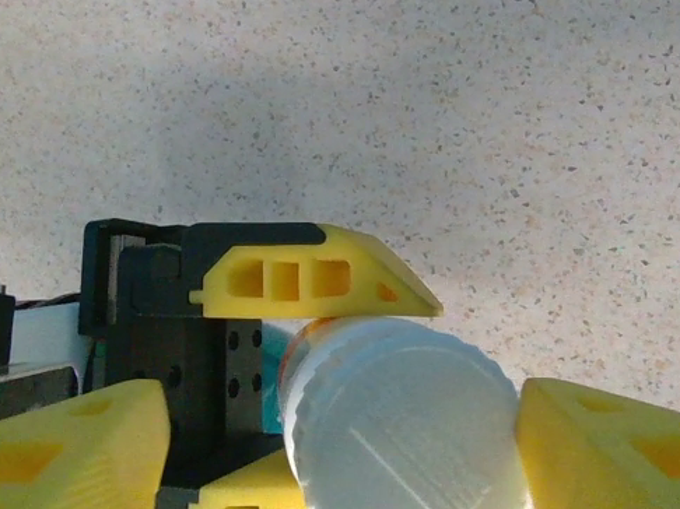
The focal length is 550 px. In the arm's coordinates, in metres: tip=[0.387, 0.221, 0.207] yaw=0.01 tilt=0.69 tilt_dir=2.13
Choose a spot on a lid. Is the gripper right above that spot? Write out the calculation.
Lid: at (407, 450)
Spot straight below the gripper: (341, 407)
Offset right in the picture ~ 0.011 m
Offset up in the picture ~ -0.007 m
Picture right, in the arm's axes = (cos(yaw), sin(yaw)) = (cos(0.01), sin(0.01)) = (1.000, 0.010)
Picture up, in the arm's axes = (-sin(yaw), cos(yaw)) = (-0.010, 1.000)
Move = offset right * picture right + offset up * picture up = 0.011 * (1.000, 0.010) + (-0.007) * (-0.010, 1.000) = (0.011, -0.007) m
Goal = tip + move = (0.387, 0.221) + (0.011, -0.007) = (0.398, 0.214) m
Length of the move = sqrt(0.011**2 + (-0.007)**2) = 0.013 m
Lined up (within 0.02 m)? 0.013 < 0.02, so yes
